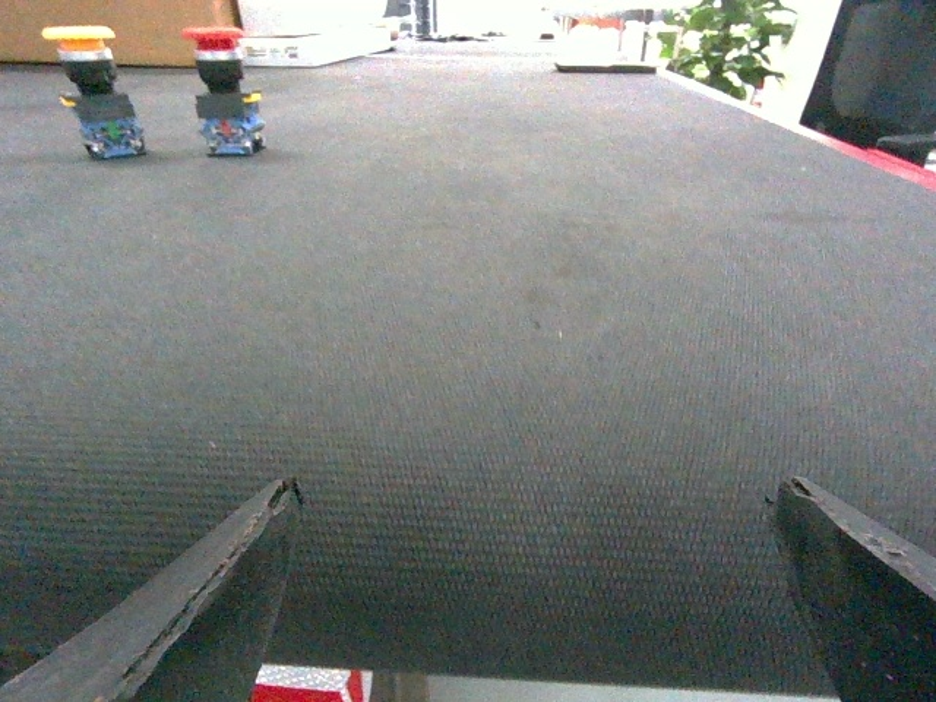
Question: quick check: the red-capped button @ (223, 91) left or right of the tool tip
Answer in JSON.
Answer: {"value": "left"}

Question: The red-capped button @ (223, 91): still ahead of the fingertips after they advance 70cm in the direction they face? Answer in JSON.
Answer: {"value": false}

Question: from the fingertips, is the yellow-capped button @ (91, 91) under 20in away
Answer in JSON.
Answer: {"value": true}

